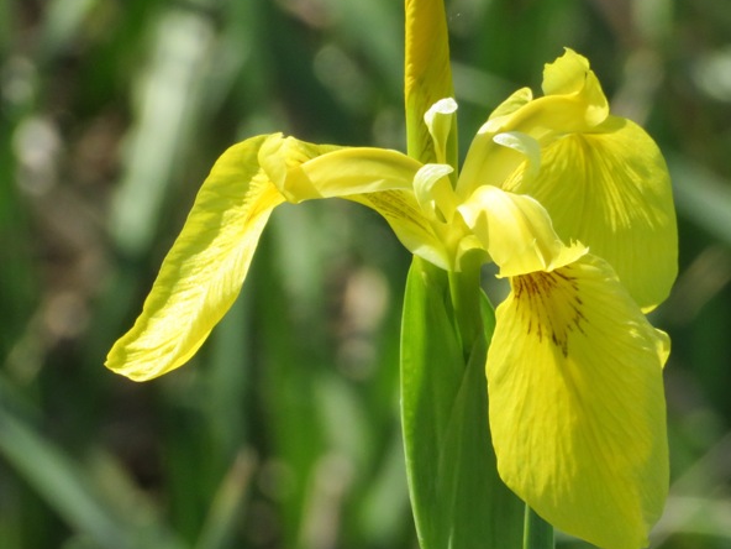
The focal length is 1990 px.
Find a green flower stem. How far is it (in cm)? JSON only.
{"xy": [467, 303], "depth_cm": 31.8}
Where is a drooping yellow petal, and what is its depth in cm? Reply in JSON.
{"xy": [580, 402], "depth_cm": 29.5}
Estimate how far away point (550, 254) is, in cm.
29.9
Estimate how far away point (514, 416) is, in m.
0.295
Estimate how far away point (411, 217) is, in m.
0.322
